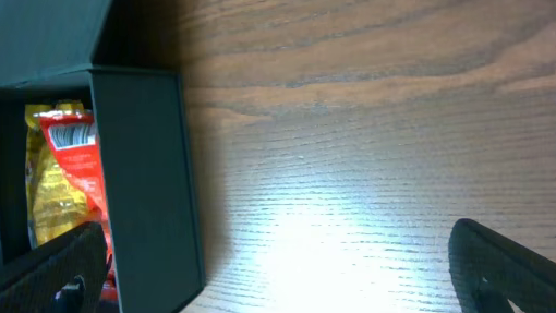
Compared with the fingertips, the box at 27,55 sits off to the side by 17cm left.
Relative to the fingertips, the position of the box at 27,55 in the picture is higher.
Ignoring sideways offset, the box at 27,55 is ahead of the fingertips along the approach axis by 17cm.
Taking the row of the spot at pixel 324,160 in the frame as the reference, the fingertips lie below it.
